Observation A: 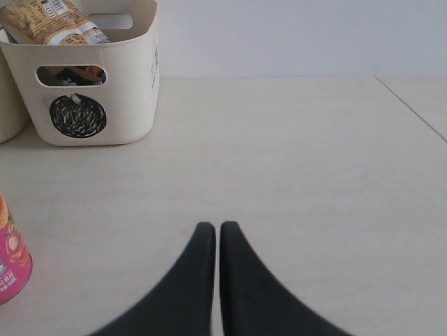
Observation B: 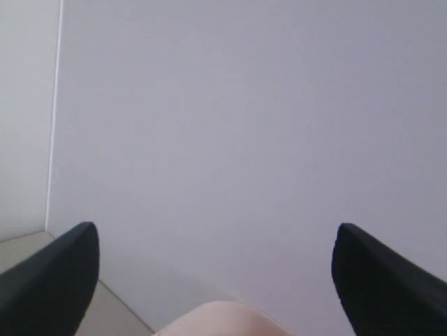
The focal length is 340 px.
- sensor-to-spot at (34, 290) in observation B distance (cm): 8.0
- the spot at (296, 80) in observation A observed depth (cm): 67.1
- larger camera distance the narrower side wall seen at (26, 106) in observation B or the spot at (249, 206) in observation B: narrower side wall seen at (26, 106) in observation B
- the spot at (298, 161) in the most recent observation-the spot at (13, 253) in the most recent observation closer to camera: spot at (298, 161) in the most recent observation
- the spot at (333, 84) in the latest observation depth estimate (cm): 33.8
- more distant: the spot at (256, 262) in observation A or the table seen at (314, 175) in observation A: table seen at (314, 175) in observation A
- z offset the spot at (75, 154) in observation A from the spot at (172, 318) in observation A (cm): 39.8
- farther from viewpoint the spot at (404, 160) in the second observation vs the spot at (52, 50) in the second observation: spot at (52, 50) in the second observation
